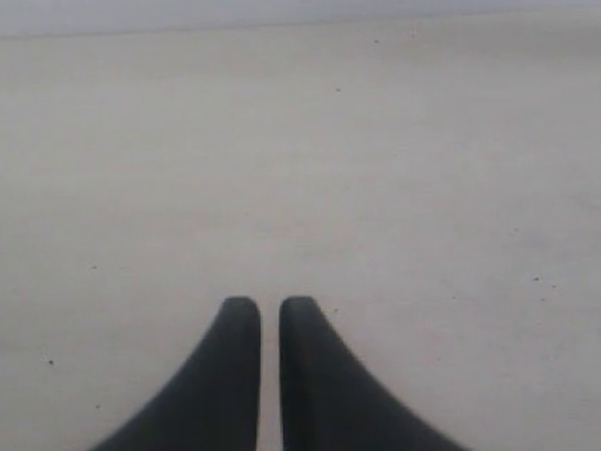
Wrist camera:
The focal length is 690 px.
- estimated 3D distance, the surface at (236,151) to the surface at (357,213) (centimetres): 10
- direct distance the surface at (331,385)–the surface at (70,164) (centimetres): 39
- distance camera to the surface at (586,118) (centimetres): 48
- direct distance the surface at (116,115)–the surface at (586,118) (centimetres): 33
- the surface at (331,385) depth (from camera) (centimetres): 9
